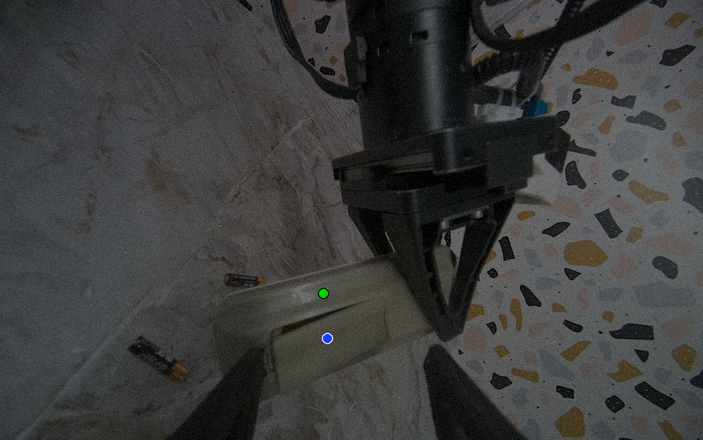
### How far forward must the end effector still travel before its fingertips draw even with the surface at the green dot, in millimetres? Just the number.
27

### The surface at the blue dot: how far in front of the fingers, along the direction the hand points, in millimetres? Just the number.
17

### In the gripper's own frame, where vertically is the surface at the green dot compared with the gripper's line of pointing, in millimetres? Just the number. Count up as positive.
5

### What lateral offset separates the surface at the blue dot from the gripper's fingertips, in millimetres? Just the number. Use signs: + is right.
-7

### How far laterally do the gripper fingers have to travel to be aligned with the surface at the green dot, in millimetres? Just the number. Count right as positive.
-9

